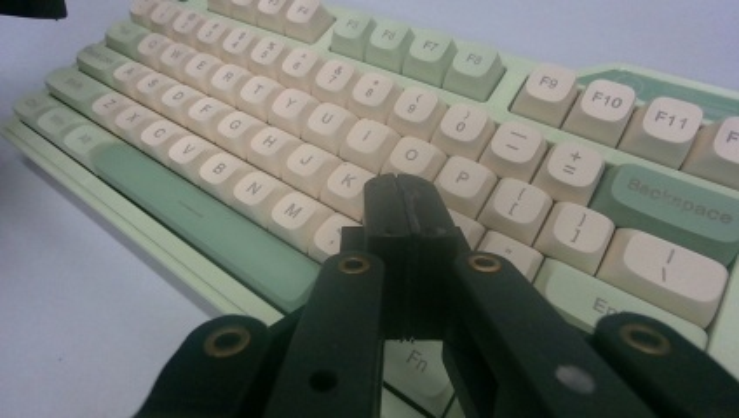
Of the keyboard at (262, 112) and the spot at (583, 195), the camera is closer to the spot at (583, 195).
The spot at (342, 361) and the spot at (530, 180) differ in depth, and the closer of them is the spot at (342, 361).
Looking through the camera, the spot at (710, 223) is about 10 cm away.
